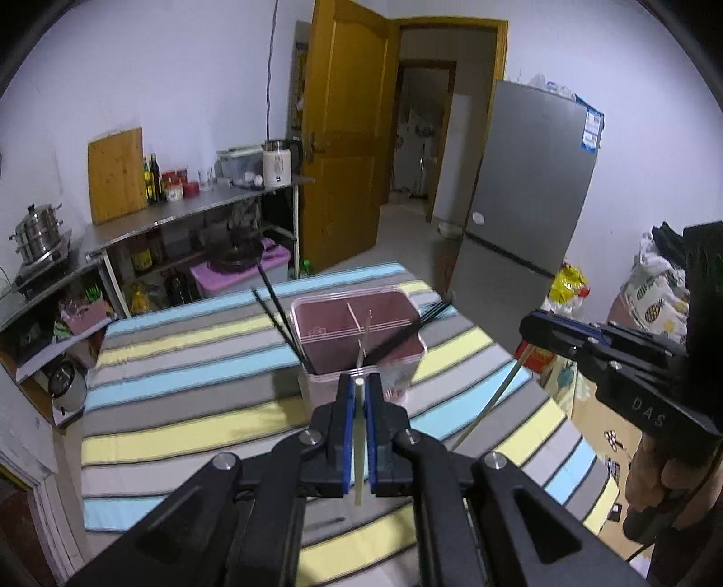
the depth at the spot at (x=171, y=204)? 103.6 centimetres
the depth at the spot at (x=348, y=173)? 171.0 centimetres
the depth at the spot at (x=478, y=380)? 41.9 centimetres
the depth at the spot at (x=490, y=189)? 103.9 centimetres
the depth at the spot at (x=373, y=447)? 7.9 centimetres
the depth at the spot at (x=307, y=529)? 23.4 centimetres
